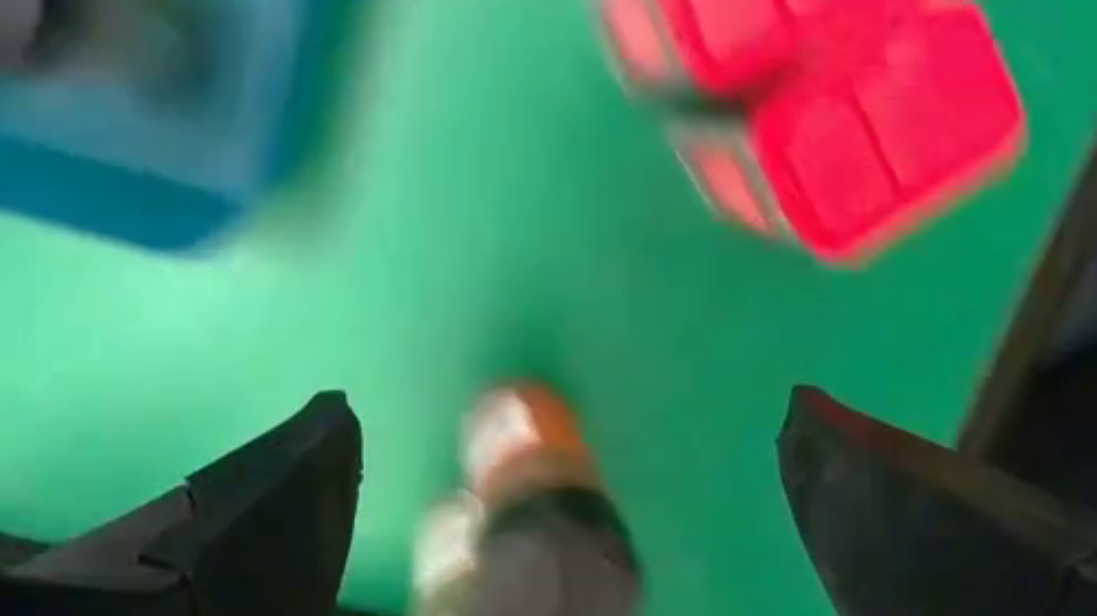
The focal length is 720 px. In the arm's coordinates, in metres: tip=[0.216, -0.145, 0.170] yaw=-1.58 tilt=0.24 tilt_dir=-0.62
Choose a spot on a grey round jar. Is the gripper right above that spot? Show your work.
Grey round jar: pixel (530, 566)
Where the gripper would land: (469, 291)
Gap right in the image ≈ 0.008 m
Gap up in the image ≈ -0.062 m
Image right, in the arm's axes = (cos(yaw), sin(yaw)) = (cos(-1.58), sin(-1.58)) = (-0.009, -1.000)
Image up, in the arm's axes = (-sin(yaw), cos(yaw)) = (1.000, -0.009)
Move = gap right · image right + gap up · image up = 0.008 · (-0.009, -1.000) + (-0.062) · (1.000, -0.009) = (-0.062, -0.007) m
Goal = tip + move = (0.216, -0.145) + (-0.062, -0.007) = (0.154, -0.152) m
Length of the move = √((-0.062)² + (-0.007)²) = 0.062 m
Lined up (within 0.02 m)? 0.062 ≥ 0.02, so no
